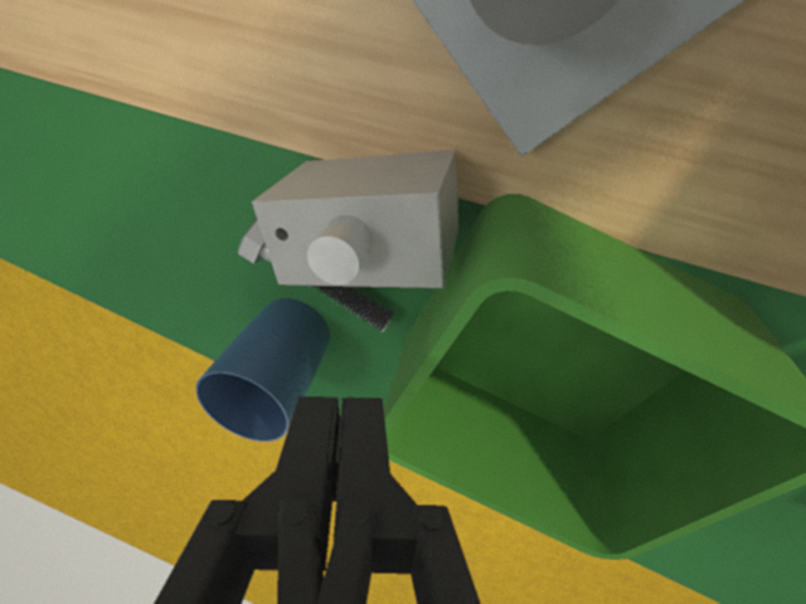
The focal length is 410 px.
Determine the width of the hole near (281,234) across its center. approximately 5 millimeters
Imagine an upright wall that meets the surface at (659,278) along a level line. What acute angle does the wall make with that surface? approximately 0 deg
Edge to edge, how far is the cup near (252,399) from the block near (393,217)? approximately 42 millimeters
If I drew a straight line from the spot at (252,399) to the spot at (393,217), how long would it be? approximately 135 millimeters
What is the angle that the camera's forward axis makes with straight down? approximately 37 deg
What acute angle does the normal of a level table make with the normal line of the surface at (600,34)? approximately 0 deg
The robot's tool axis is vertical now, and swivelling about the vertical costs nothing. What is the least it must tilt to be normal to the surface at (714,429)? approximately 90 deg
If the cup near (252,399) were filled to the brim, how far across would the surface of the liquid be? approximately 43 millimeters
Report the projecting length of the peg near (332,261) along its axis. approximately 15 millimeters
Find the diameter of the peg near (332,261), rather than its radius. approximately 16 millimeters
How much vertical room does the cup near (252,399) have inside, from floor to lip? approximately 50 millimeters
